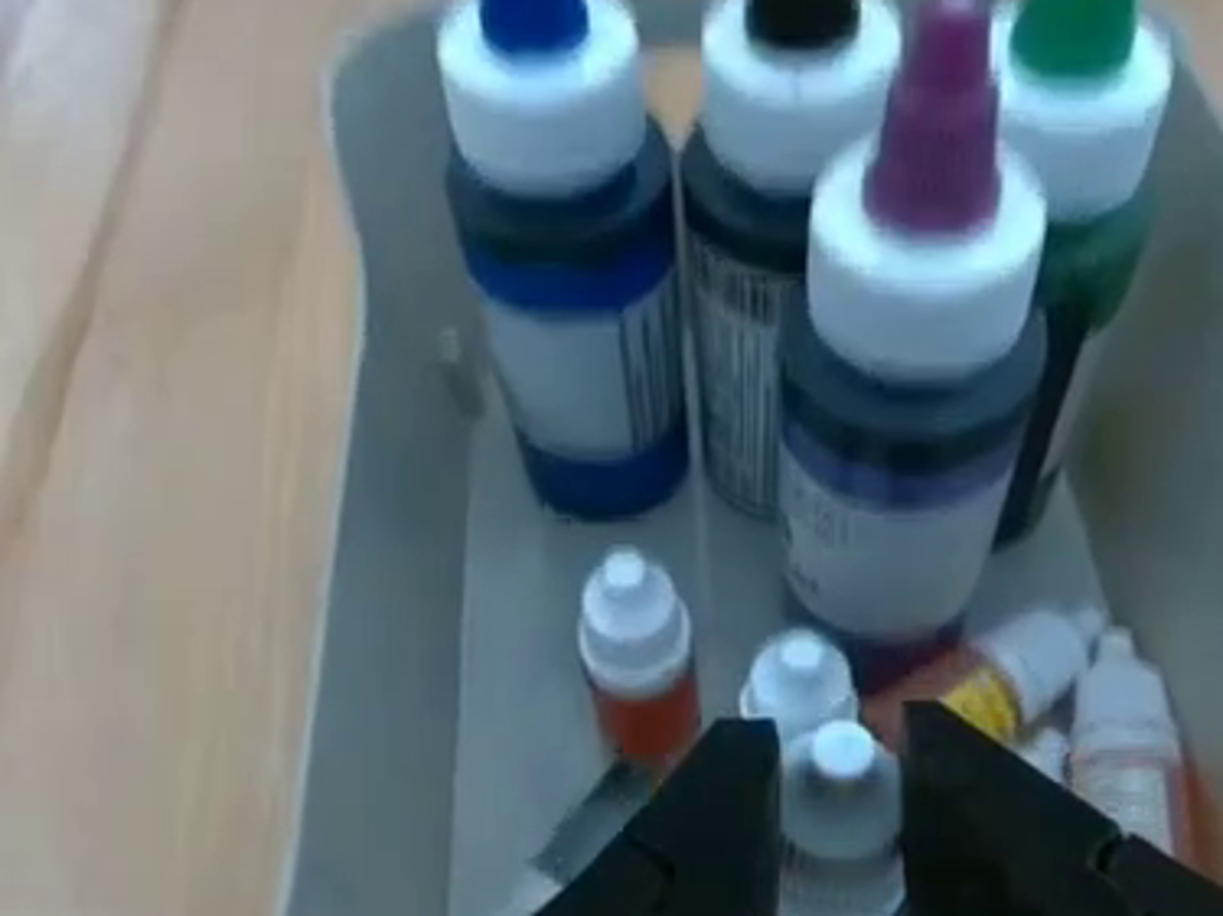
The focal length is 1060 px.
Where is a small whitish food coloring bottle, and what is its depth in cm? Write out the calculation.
Pixel: (637, 620)
Edges: (584, 665), (691, 654)
Size in pixels = sqrt((691 - 584)**2 + (665 - 654)**2) = 108 px
Physical size ~ 1.7 cm
Depth = focal length * physical size / size in pixels = 1060 * 1.7 / 108 = 16.7 cm
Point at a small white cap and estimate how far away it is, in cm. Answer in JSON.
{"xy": [787, 102], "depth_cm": 13.6}
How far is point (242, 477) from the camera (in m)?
0.229
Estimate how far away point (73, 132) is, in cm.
29.8
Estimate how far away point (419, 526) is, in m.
0.189
